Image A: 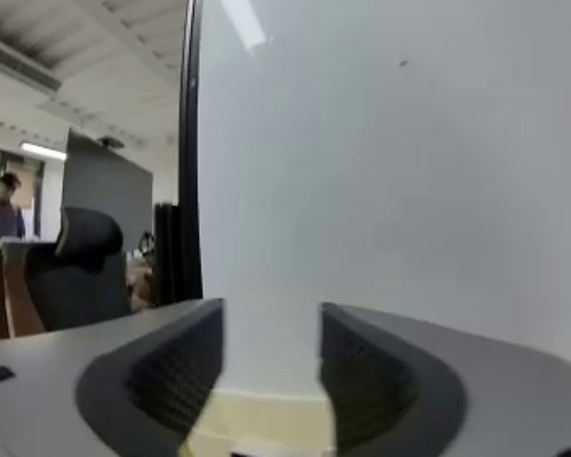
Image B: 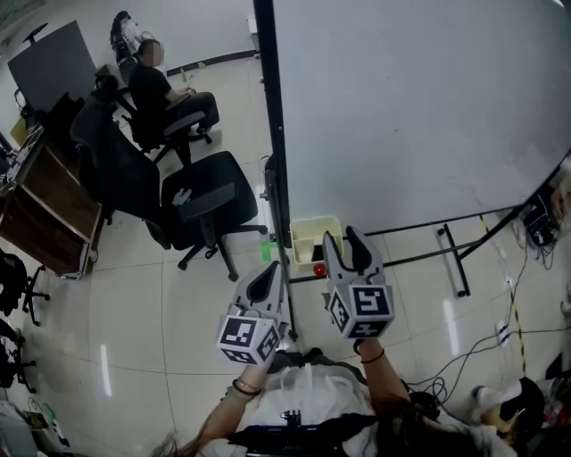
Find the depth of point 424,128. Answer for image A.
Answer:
0.6 feet.
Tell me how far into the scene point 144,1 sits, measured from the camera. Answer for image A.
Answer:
5.6 feet.
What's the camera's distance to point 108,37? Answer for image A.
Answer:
6.5 feet.
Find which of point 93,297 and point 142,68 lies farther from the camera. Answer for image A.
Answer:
Point 142,68.
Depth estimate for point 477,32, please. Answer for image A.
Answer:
0.5 feet.
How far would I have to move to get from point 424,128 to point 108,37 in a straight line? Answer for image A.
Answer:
11.3 feet.
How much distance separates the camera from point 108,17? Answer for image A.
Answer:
5.8 feet.
